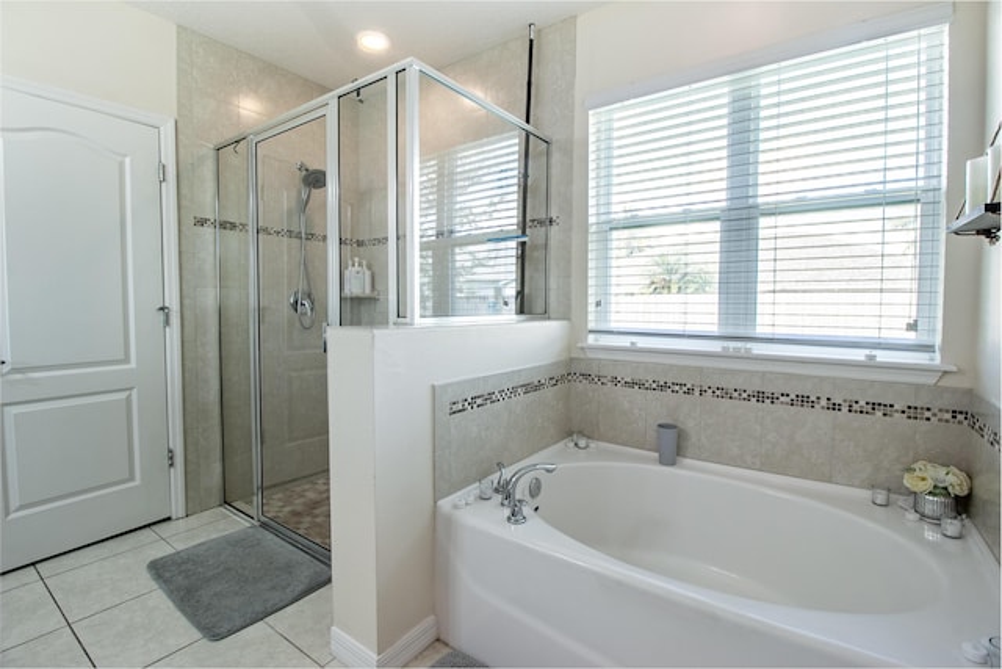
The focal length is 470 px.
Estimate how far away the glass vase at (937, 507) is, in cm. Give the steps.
Edge pixels: (912, 507), (956, 507)
Real size ≈ 14.4 cm
Size in pixels = 956 − 912 = 44 px
Depth = focal length × real size / size in pixels = 470 × 14.4 / 44 = 153.8 cm
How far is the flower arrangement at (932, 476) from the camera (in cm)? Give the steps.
Edge pixels: (903, 475), (971, 482)
Real size ≈ 22.6 cm
Size in pixels = √((971 − 903)² + (482 − 475)²) = 68 px
Depth = focal length × real size / size in pixels = 470 × 22.6 / 68 = 156.2 cm
